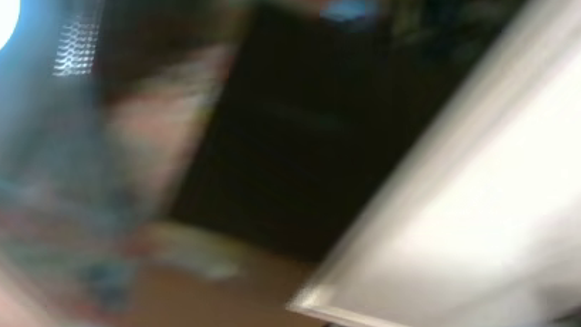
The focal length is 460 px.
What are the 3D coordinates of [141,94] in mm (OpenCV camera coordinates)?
(-811, -372, 2598)

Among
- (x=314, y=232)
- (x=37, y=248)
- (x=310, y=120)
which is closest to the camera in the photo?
(x=314, y=232)

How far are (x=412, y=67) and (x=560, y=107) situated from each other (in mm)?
918

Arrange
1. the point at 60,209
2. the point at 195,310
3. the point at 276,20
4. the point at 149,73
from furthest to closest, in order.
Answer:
the point at 149,73 → the point at 60,209 → the point at 276,20 → the point at 195,310

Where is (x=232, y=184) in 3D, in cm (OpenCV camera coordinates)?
(-13.2, 4.9, 106.6)

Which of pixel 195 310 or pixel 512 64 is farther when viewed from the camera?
pixel 195 310

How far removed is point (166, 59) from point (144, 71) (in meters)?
0.149

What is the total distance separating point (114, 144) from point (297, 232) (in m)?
1.693

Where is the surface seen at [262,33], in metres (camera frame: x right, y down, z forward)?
(-0.074, -0.347, 1.272)

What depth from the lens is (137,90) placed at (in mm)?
2599

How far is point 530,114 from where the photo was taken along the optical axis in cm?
42.6

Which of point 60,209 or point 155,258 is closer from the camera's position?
point 155,258

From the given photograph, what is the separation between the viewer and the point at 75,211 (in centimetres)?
225.6

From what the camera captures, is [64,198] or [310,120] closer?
[310,120]

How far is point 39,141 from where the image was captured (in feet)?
7.255

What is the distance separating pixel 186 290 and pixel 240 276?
0.395ft

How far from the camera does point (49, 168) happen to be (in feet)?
7.550

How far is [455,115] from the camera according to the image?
512 mm

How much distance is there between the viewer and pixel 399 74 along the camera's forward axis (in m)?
1.272

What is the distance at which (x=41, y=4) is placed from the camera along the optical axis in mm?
2109

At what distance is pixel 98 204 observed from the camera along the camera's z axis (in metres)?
2.287

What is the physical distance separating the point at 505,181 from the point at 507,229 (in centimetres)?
11.2

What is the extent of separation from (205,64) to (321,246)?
1921 mm
